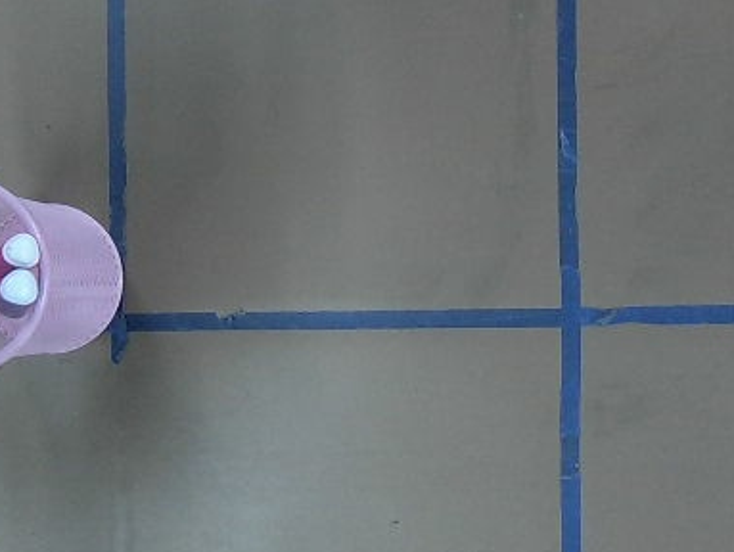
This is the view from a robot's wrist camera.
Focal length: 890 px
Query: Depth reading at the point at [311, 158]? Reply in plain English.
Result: The estimated depth of the point at [311, 158] from the camera is 48.7 centimetres.
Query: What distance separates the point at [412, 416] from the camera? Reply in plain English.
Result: From the viewpoint of this photo, the point at [412, 416] is 47.9 centimetres away.
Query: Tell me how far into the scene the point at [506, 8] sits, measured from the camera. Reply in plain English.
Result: The distance between the lens and the point at [506, 8] is 47.9 centimetres.
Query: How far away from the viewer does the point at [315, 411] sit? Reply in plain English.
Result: The z-distance from the camera to the point at [315, 411] is 48.4 centimetres.
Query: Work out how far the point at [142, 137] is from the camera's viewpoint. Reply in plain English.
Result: The distance from the camera to the point at [142, 137] comes out to 49.6 centimetres.
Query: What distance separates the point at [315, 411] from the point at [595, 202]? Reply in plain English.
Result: From the point at [315, 411] to the point at [595, 202] it is 18.7 centimetres.
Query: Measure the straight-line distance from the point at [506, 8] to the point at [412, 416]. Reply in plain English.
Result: Measured in 3D, the distance from the point at [506, 8] to the point at [412, 416] is 22.3 centimetres.
